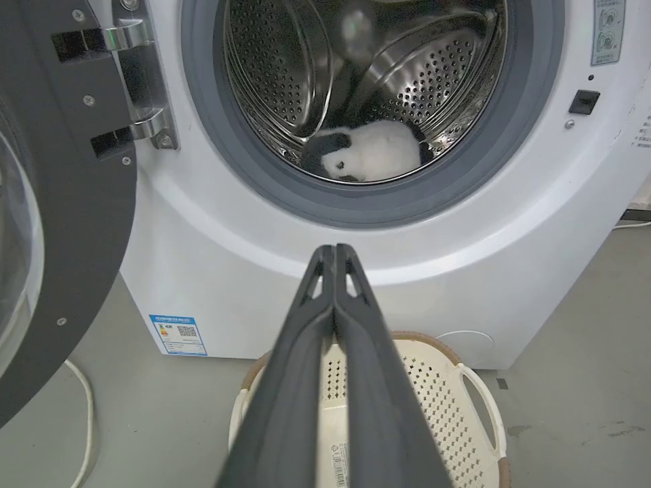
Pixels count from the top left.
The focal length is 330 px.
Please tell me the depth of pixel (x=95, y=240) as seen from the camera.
roughly 0.30 metres
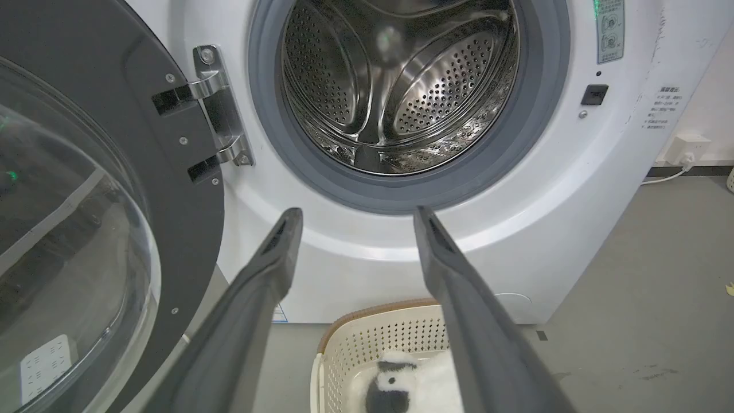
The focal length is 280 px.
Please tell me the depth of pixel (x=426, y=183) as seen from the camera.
roughly 0.42 metres
